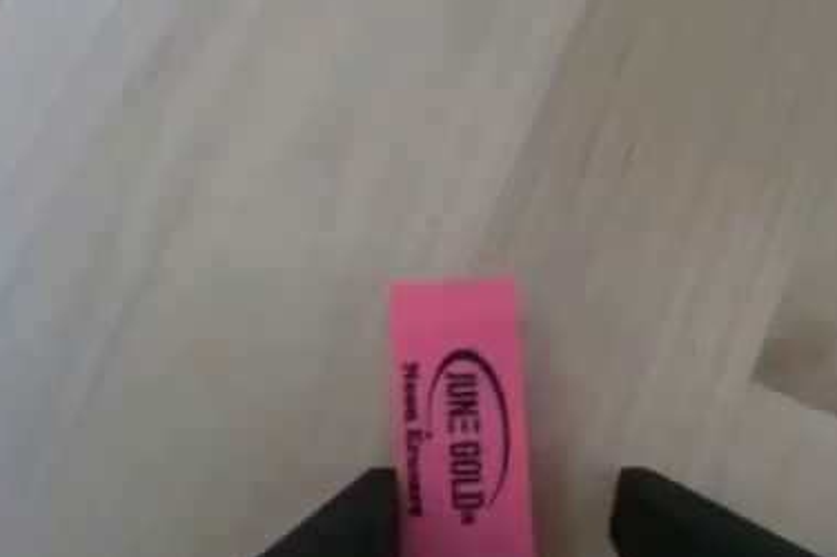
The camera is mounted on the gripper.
- What is the Euclidean distance from the gripper fingertips to the pink eraser located at (457,440) (cm)?
- About 2.0 cm from the pink eraser located at (457,440).
